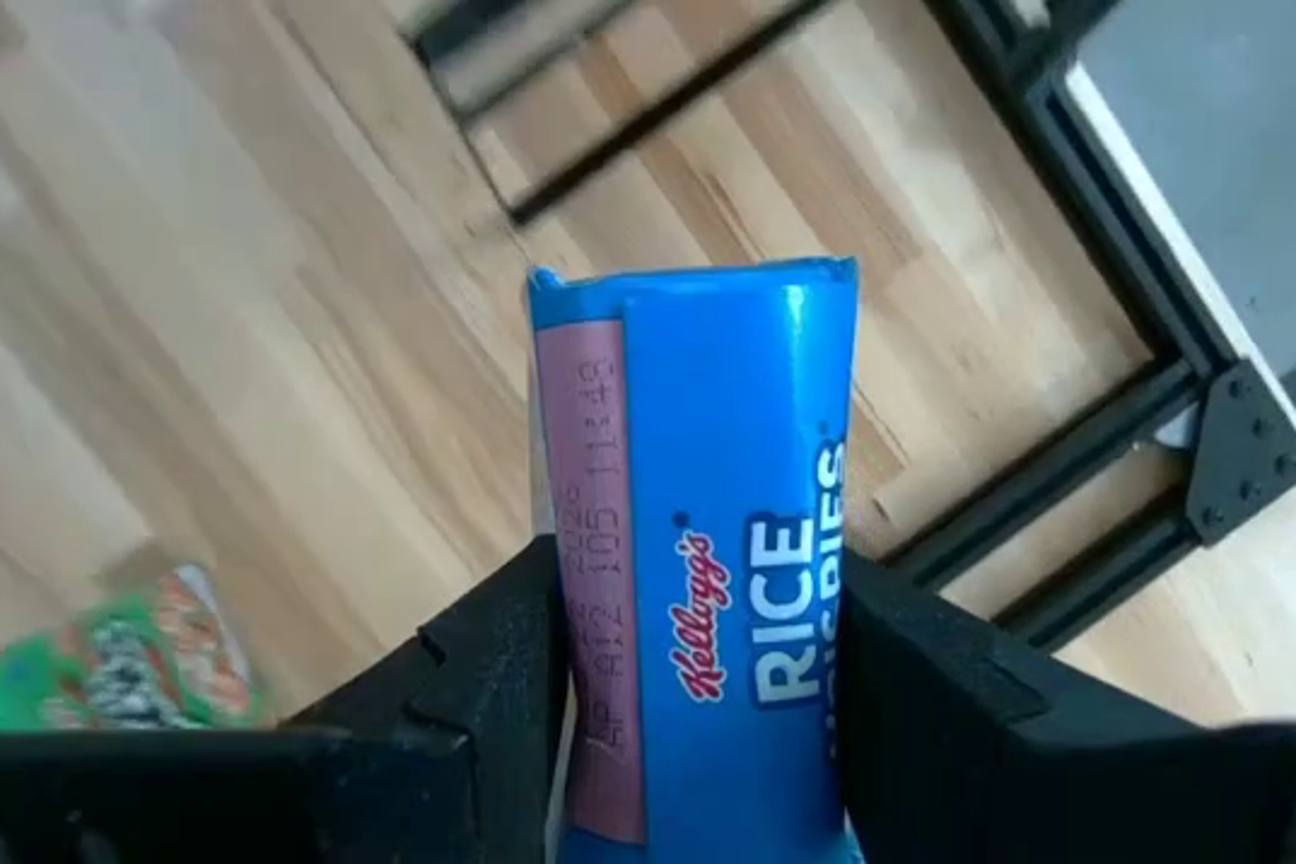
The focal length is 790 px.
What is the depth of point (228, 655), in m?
0.346
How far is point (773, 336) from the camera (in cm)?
7.9
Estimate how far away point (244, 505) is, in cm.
34.2
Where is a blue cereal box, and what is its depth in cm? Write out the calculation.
Location: (691, 355)
Edges: (560, 563), (837, 559)
Span in the image = sqrt((837 - 560)^2 + (563 - 559)^2) = 277 px
Actual span ≈ 2.9 cm
Distance from the camera = focal length * actual span / span in the image = 790 * 2.9 / 277 = 8.3 cm
